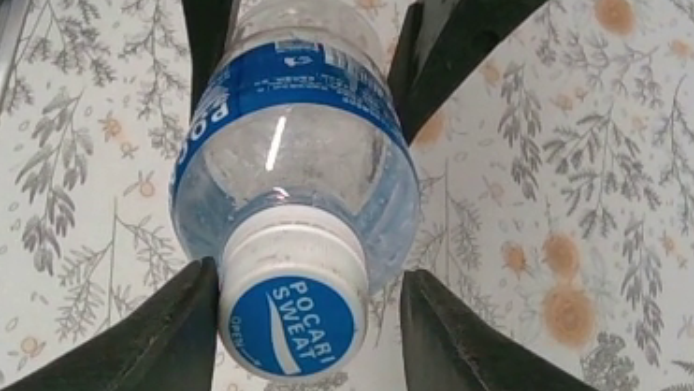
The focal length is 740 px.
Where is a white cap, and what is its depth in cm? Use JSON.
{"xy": [290, 268], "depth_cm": 14.0}
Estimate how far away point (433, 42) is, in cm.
22.0
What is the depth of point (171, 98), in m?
0.453
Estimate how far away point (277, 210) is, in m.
0.153
